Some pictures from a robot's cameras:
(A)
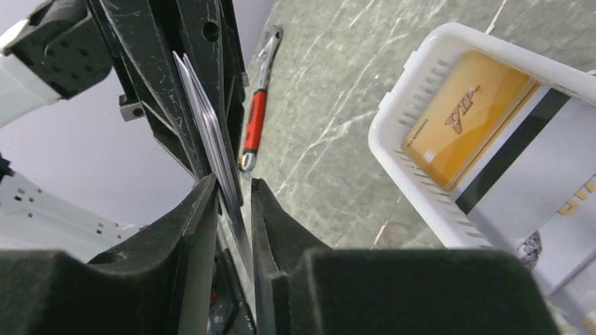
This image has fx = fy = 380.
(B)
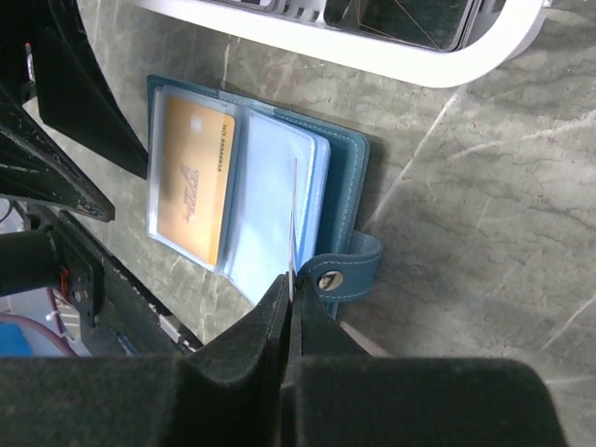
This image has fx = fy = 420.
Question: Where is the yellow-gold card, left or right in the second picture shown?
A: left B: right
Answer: A

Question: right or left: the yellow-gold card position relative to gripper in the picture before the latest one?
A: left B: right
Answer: B

